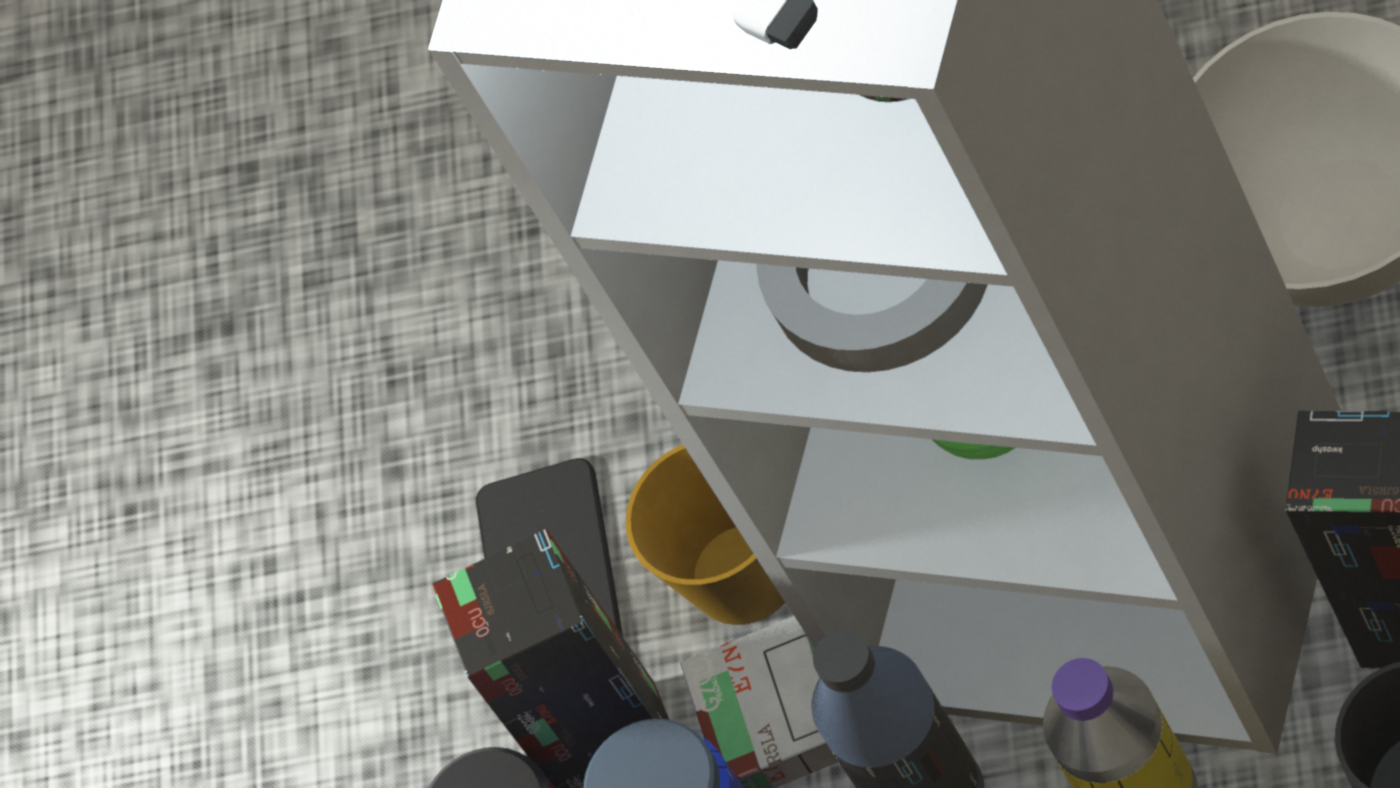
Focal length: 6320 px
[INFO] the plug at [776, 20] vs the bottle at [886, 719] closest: the plug
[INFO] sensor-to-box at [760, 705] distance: 3.46 metres
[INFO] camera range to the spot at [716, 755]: 3.35 metres
